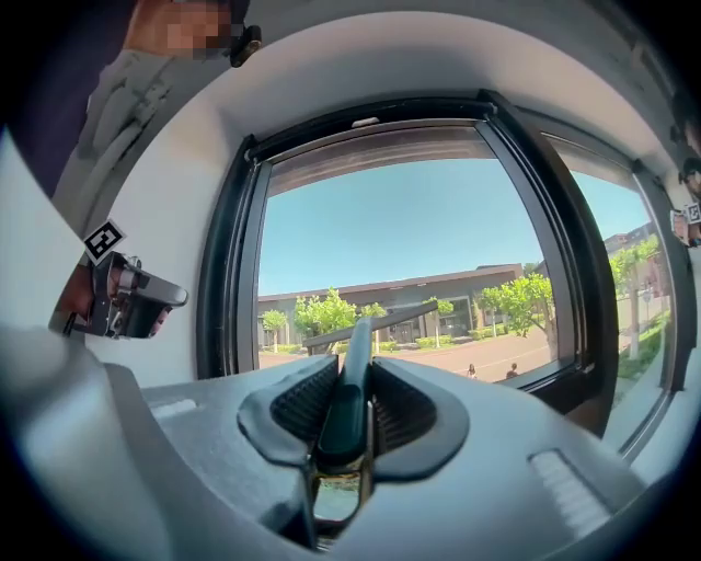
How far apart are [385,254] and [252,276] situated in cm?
36.0

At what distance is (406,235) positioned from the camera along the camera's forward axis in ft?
1.22

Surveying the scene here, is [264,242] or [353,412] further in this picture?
[264,242]

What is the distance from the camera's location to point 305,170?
47.3cm

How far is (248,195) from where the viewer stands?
417 mm

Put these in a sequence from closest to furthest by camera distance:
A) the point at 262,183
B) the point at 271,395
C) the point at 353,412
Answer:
1. the point at 271,395
2. the point at 353,412
3. the point at 262,183

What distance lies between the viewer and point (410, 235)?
0.37m

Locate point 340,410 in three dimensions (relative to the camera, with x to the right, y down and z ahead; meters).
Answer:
(-0.007, 0.075, 0.081)

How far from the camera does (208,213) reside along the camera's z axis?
1.171 ft

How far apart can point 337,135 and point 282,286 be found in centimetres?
47.0

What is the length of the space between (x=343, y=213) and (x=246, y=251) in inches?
11.24

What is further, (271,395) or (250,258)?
(250,258)

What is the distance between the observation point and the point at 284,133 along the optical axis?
39.3 centimetres

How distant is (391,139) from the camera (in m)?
0.40

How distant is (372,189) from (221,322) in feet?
1.68

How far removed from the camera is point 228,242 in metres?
0.38

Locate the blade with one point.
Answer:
(376, 324)

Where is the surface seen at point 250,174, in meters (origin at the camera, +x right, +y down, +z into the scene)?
(-0.322, -0.334, 0.427)
